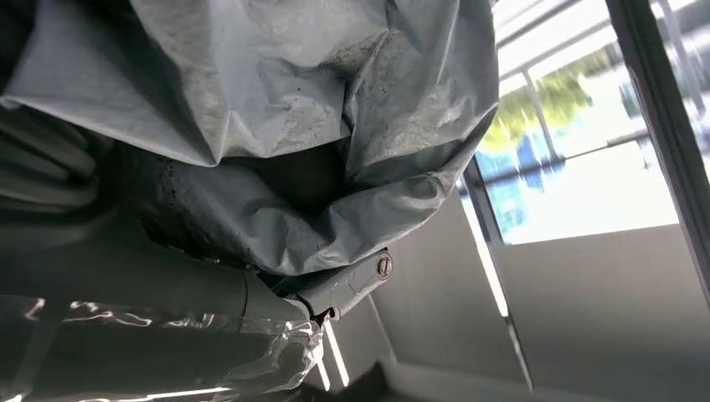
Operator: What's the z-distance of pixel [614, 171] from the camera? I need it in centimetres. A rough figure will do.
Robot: 258 centimetres.
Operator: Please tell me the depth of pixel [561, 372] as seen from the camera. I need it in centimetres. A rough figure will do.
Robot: 311 centimetres.
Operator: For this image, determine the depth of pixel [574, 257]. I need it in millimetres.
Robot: 2797 millimetres.
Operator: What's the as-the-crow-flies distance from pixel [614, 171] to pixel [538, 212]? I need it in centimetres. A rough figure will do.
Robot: 64 centimetres.
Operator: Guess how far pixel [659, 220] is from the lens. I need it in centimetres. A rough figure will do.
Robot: 243 centimetres.
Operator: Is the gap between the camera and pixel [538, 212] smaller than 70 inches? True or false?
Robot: False.
